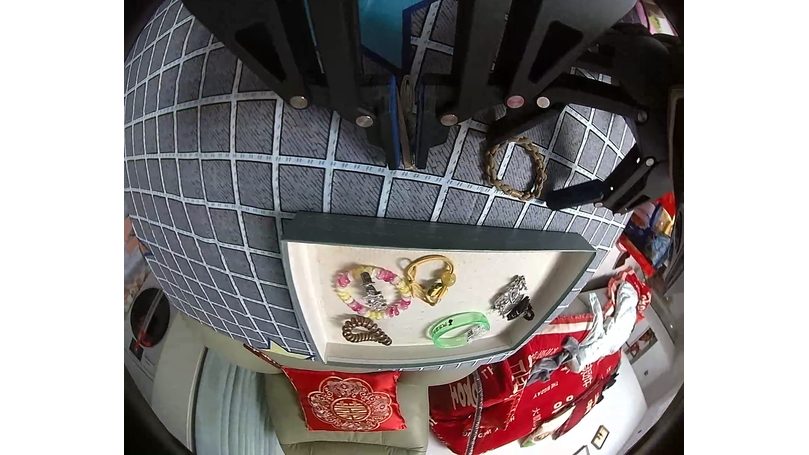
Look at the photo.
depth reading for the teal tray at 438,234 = 14.6 cm
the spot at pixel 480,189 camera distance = 15.3 cm
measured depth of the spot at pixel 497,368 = 63.8 cm
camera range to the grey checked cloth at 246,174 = 12.2 cm
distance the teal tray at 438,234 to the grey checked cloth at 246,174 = 14.8 cm
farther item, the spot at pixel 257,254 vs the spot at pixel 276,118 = the spot at pixel 257,254
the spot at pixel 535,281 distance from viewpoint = 22.2 cm
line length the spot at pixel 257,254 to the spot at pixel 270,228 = 3.8 cm
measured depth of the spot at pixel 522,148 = 13.9 cm
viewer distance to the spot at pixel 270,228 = 14.8 cm
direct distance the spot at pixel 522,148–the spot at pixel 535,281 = 16.9 cm
